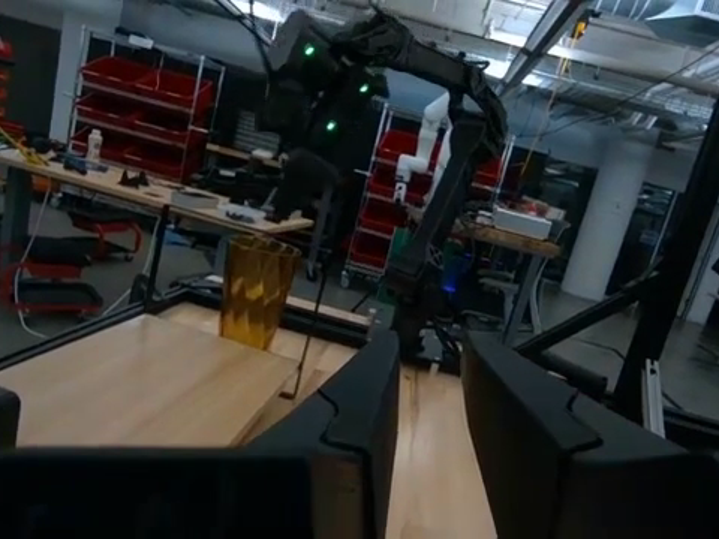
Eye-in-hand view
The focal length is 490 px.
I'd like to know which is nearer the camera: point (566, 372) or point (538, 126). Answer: point (566, 372)
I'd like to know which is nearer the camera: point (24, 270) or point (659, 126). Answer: point (24, 270)
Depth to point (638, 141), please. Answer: ~14.3 ft
